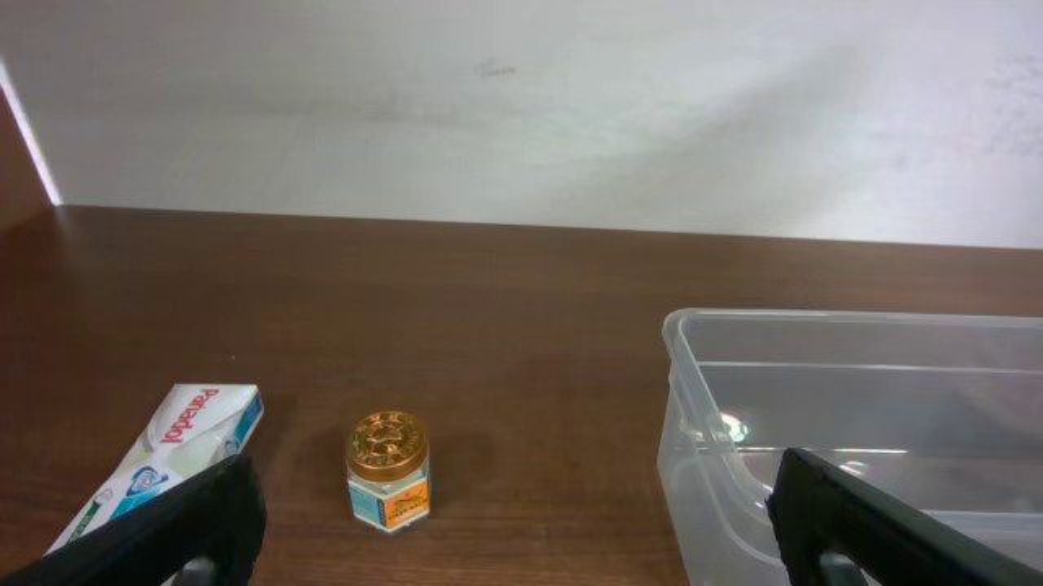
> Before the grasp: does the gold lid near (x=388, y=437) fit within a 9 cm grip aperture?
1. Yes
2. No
1
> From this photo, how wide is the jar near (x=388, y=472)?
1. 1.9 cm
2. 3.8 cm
2
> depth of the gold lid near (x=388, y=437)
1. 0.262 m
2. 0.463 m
1
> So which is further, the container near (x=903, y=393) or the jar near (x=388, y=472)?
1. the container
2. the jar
1
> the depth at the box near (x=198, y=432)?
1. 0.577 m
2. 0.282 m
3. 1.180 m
2
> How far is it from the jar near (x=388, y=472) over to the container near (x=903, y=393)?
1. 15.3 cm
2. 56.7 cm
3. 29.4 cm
3
